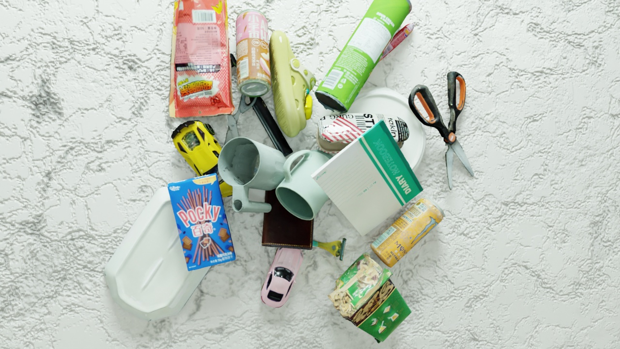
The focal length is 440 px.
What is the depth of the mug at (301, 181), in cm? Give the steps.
Edges: (304, 149), (304, 219)
Real size ~ 12.4 cm
Size in pixels = 219 - 149 = 70 px
Distance = focal length * real size / size in pixels = 440 * 12.4 / 70 = 77.9 cm
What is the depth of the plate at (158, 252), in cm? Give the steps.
Edges: (172, 209), (112, 297)
Real size ~ 19.2 cm
Size in pixels = sqrt((172 - 112)**2 + (297 - 209)**2) = 107 px
Distance = focal length * real size / size in pixels = 440 * 19.2 / 107 = 79.0 cm
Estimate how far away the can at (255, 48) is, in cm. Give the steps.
Edges: (250, 10), (254, 97)
Real size ~ 15.1 cm
Size in pixels = sqrt((254 - 250)**2 + (97 - 10)**2) = 87 px
Distance = focal length * real size / size in pixels = 440 * 15.1 / 87 = 76.4 cm
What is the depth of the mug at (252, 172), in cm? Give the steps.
Edges: (245, 137), (245, 212)
Real size ~ 12.9 cm
Size in pixels = 212 - 137 = 75 px
Distance = focal length * real size / size in pixels = 440 * 12.9 / 75 = 75.7 cm
